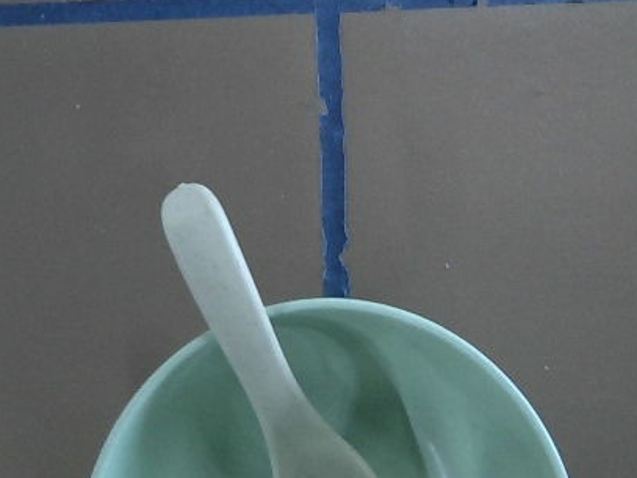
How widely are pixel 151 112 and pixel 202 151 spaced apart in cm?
2.6

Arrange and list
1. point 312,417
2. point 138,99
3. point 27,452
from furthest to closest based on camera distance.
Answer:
1. point 138,99
2. point 27,452
3. point 312,417

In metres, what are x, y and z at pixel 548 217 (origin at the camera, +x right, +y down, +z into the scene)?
(0.086, -0.008, 0.271)

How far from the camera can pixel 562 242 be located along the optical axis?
0.27 metres

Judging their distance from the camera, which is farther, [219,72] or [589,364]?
[219,72]

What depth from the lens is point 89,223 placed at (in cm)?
27.6

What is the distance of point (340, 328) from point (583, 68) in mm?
144

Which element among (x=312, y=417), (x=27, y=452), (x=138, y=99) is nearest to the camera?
(x=312, y=417)

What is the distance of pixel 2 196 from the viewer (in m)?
0.28

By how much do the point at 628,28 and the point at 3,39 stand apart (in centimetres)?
24.8

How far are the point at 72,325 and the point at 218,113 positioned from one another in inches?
3.82

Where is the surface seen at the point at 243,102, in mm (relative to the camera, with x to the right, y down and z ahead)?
(-29, -53, 282)

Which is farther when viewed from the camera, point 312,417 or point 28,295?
point 28,295

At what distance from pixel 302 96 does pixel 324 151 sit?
0.94 inches

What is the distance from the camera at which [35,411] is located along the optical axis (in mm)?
265

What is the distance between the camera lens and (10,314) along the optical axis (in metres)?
0.27

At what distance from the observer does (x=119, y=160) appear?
280 millimetres

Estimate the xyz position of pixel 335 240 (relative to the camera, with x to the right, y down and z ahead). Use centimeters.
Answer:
(0.6, 0.1, 27.2)

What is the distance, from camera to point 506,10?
11.24 inches

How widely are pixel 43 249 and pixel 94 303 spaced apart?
2.9 centimetres

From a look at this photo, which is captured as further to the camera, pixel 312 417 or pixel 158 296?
pixel 158 296

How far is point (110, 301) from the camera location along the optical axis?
271mm

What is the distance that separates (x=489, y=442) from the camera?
233 mm
